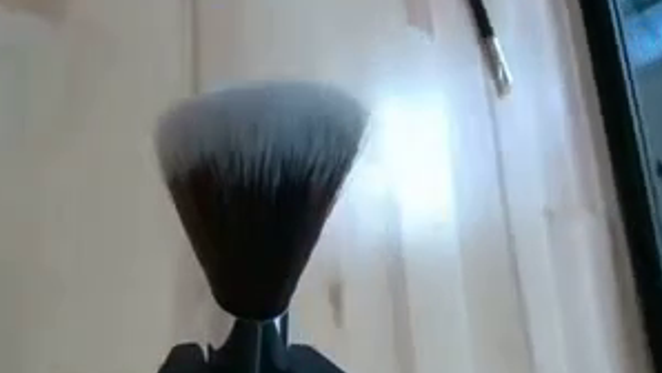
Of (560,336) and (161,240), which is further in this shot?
(560,336)

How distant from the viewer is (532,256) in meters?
0.439

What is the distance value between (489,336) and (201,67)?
202 millimetres

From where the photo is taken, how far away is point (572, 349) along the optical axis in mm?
439

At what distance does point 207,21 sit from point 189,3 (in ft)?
0.035

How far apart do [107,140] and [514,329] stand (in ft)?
0.811

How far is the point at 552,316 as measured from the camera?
17.11 inches

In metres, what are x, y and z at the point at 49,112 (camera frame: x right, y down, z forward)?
(-0.098, -0.027, 0.245)

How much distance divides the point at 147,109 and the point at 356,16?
0.153 metres

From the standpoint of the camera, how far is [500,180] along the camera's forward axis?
44.1 centimetres

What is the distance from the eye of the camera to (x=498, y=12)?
50.3cm

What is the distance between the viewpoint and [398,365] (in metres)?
0.331

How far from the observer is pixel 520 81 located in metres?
0.495

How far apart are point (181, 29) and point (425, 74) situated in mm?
163

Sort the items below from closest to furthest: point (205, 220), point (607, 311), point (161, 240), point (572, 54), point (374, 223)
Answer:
1. point (205, 220)
2. point (161, 240)
3. point (374, 223)
4. point (607, 311)
5. point (572, 54)

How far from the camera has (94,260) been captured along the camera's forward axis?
0.780ft

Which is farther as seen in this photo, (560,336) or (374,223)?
(560,336)

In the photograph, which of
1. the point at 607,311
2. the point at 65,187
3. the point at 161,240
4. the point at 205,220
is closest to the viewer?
the point at 205,220

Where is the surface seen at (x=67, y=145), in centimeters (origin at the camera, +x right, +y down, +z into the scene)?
(-9.2, -1.5, 24.5)

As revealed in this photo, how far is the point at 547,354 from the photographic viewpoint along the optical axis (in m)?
0.419

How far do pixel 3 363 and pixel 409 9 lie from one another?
12.01 inches

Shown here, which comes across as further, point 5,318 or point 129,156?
point 129,156

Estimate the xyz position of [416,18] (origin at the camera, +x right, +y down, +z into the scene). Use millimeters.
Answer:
(45, -92, 432)
